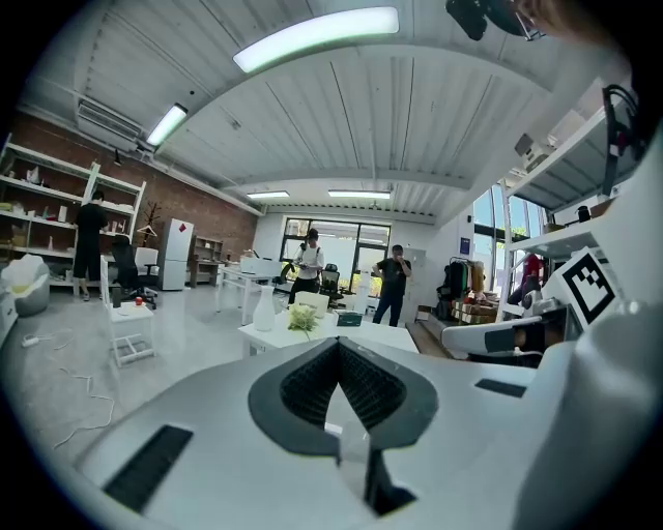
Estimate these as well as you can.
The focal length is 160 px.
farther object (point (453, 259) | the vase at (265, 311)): point (453, 259)
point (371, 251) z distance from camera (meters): 4.4
